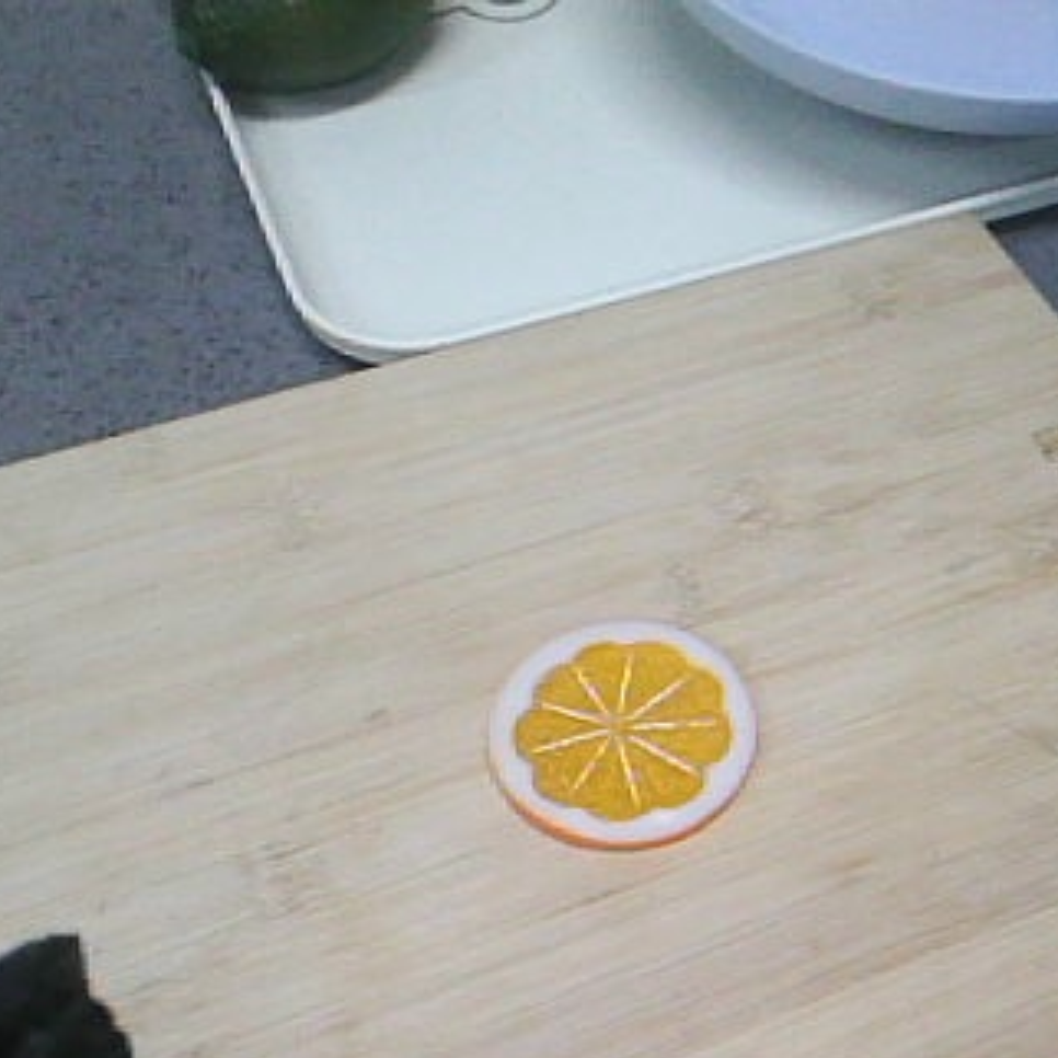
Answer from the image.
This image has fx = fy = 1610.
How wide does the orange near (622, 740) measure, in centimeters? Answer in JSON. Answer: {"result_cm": 5.6}
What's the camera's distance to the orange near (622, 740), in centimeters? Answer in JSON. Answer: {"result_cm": 33.9}
